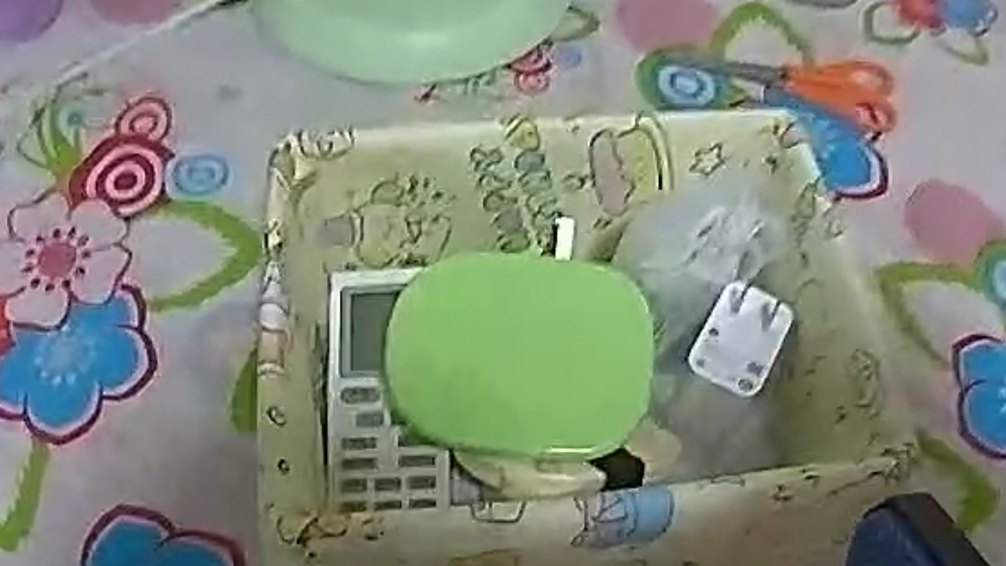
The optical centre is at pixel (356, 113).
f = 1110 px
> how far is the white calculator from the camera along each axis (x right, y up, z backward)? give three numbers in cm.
(-0.1, -8.6, -39.8)
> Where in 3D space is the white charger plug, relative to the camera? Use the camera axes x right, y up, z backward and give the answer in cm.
(12.5, -6.0, -37.2)
